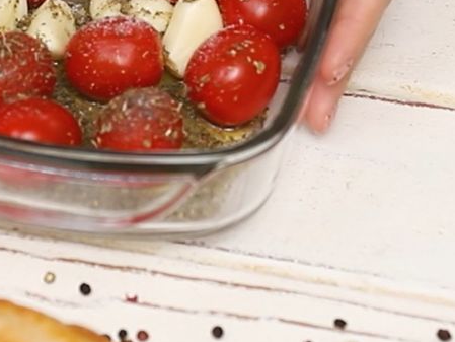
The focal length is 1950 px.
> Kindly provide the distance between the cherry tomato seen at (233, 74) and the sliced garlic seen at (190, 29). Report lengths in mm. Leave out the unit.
32
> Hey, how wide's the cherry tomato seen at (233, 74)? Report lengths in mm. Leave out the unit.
35
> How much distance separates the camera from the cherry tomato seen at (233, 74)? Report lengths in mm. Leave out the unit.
674
